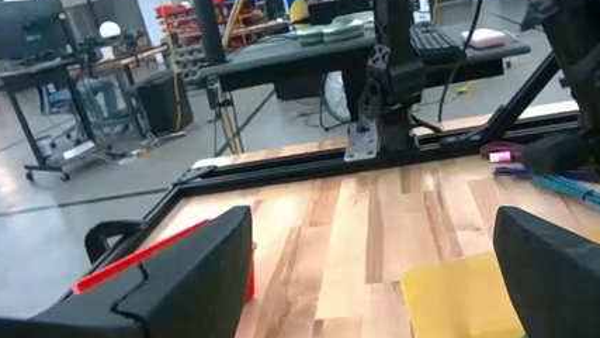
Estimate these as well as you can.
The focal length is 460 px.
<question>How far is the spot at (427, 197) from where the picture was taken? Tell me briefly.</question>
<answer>The distance from the camera to the spot at (427, 197) is 0.58 m.</answer>
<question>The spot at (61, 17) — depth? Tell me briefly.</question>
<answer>The distance between the lens and the spot at (61, 17) is 3.62 m.</answer>
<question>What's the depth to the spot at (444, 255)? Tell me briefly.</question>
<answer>Relative to the camera, the spot at (444, 255) sits at a depth of 0.46 m.</answer>
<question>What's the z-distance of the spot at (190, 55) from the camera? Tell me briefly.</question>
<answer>The spot at (190, 55) appears at a camera distance of 4.33 m.</answer>
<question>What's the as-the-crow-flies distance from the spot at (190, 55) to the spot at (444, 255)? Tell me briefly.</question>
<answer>Measured point to point, the spot at (190, 55) and the spot at (444, 255) are 4.20 m apart.</answer>
